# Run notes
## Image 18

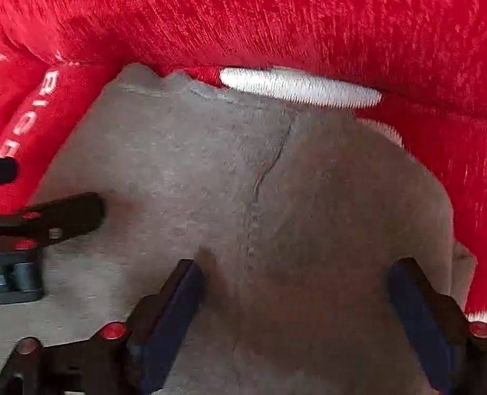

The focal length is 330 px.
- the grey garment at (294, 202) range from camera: 13.2 centimetres
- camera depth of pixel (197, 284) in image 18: 11.7 centimetres
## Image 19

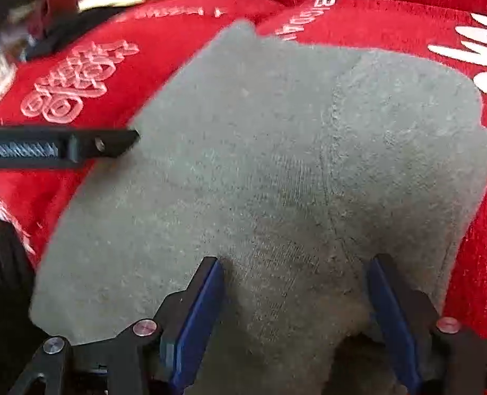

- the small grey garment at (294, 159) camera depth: 14.9 centimetres
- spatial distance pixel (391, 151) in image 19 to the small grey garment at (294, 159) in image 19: 4.5 centimetres
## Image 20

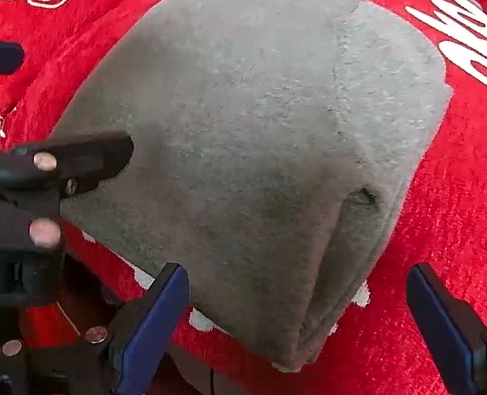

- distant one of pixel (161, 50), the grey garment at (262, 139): pixel (161, 50)
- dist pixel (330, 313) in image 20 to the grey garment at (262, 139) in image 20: 9.1 centimetres
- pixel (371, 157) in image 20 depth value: 15.0 centimetres
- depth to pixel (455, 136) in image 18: 14.6 centimetres
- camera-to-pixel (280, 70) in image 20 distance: 17.7 centimetres
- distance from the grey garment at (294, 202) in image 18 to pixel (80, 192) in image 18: 11.4 centimetres
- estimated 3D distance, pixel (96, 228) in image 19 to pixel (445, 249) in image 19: 16.9 centimetres
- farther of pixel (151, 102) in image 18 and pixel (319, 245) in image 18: pixel (151, 102) in image 18
